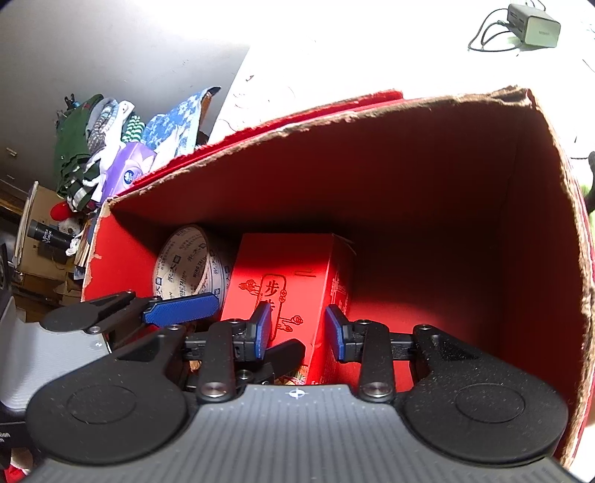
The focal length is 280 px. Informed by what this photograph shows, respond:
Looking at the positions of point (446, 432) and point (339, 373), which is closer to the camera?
point (446, 432)

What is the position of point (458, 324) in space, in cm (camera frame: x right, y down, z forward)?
(10.6, 5.6, 15.4)

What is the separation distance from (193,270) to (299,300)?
0.157 metres

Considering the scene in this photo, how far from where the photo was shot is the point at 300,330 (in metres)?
0.167

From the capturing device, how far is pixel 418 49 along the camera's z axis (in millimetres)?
253

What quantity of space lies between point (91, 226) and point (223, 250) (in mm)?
567

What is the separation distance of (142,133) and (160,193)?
1.978 feet

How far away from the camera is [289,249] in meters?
0.192

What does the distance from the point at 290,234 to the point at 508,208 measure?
143mm

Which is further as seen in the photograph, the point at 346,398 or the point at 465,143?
the point at 465,143

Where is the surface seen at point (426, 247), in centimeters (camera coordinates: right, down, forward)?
(9.2, 0.5, 18.4)

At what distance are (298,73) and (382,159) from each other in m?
0.306

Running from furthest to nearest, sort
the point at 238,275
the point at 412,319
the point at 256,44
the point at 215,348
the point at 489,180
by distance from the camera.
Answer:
the point at 256,44 > the point at 238,275 > the point at 412,319 > the point at 489,180 > the point at 215,348

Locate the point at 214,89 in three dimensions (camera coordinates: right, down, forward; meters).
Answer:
(-0.187, -0.336, 0.528)

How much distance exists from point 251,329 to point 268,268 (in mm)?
97

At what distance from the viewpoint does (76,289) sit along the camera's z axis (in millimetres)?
927

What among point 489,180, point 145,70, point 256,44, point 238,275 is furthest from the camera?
point 145,70

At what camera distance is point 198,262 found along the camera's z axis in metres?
0.285

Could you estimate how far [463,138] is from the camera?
0.298ft

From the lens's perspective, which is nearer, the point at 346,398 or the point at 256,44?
the point at 346,398

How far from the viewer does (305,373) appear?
15.5 centimetres

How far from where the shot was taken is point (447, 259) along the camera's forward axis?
17.3cm

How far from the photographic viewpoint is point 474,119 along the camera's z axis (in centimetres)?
8.0
